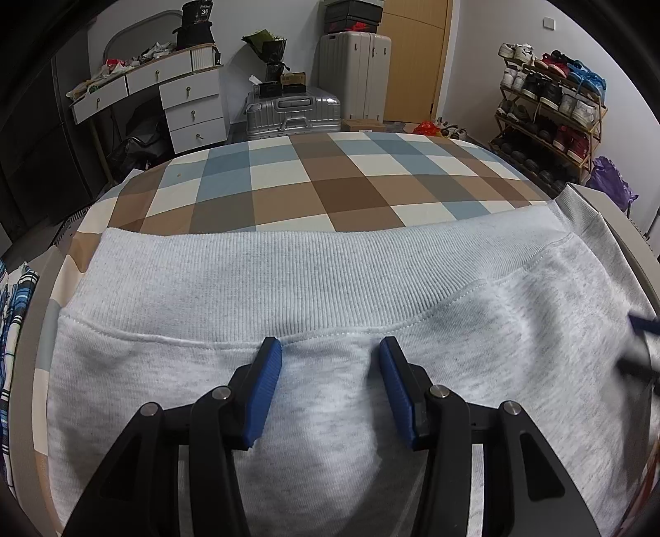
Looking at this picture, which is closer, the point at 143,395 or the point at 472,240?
the point at 143,395

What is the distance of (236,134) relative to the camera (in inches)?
51.06

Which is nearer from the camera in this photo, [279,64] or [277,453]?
[277,453]

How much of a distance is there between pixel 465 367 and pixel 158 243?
18.9 centimetres

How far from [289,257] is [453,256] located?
96mm

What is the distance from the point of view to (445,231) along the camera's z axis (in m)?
0.156

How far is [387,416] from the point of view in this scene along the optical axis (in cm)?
9.2

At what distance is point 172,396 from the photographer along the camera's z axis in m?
0.092

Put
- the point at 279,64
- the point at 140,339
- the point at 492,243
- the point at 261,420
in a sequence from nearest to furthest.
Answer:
1. the point at 261,420
2. the point at 140,339
3. the point at 492,243
4. the point at 279,64

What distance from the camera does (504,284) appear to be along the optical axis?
127 mm

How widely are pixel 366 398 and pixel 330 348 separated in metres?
0.028

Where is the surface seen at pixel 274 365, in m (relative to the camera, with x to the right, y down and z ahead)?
(-0.023, 0.034, 0.098)

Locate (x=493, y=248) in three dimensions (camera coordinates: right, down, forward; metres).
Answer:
(0.106, -0.021, 0.143)

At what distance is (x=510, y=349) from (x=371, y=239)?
99 mm

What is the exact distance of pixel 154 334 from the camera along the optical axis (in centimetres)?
10.9

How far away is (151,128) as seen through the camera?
1.075 meters

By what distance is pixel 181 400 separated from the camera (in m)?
0.091
